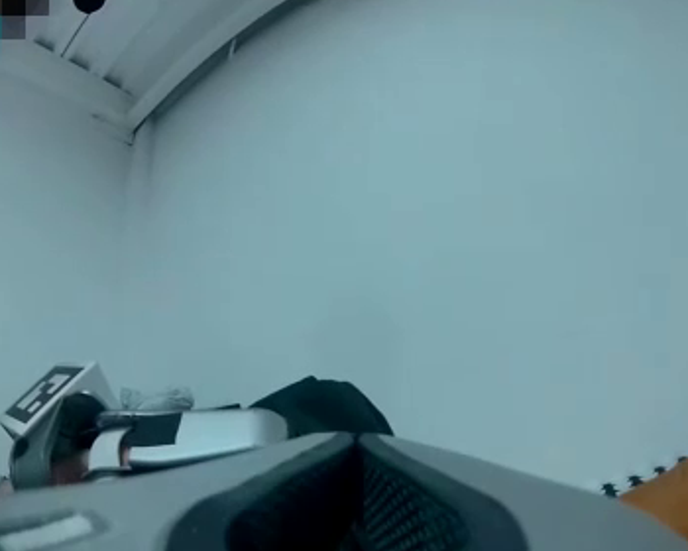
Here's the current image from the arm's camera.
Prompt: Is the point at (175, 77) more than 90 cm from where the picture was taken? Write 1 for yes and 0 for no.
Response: 1

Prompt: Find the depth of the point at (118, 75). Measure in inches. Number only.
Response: 54.4

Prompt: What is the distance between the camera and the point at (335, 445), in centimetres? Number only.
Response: 9.3

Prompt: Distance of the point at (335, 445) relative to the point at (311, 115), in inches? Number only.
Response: 45.7

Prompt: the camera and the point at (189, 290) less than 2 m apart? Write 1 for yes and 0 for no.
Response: 1

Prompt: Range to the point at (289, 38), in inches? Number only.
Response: 47.8

